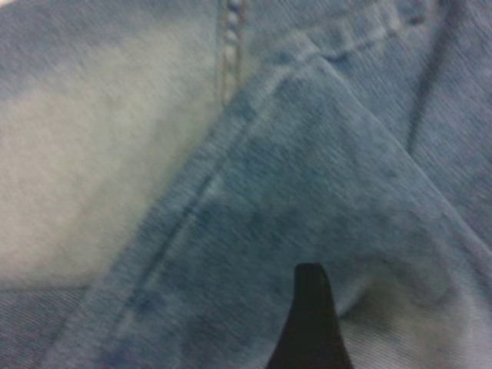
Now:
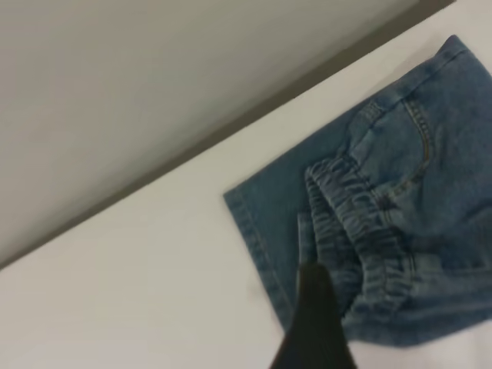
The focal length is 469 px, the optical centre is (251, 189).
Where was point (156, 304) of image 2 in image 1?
out of view
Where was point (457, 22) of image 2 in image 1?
out of view
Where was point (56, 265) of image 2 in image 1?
out of view
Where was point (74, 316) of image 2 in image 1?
out of view
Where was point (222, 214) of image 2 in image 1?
out of view
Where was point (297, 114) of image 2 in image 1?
out of view
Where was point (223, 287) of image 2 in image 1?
out of view
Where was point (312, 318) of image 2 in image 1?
on the gripper
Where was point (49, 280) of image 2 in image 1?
out of view
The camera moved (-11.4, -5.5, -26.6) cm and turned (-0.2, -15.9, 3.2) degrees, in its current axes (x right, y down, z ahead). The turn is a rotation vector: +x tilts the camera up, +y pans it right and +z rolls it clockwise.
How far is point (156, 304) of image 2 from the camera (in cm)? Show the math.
Same point in image 1: out of view, so can't triangulate
Depth ≈ 45.6 cm
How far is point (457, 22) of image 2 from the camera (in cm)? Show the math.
Same point in image 1: out of view, so can't triangulate
Depth ≈ 43.4 cm
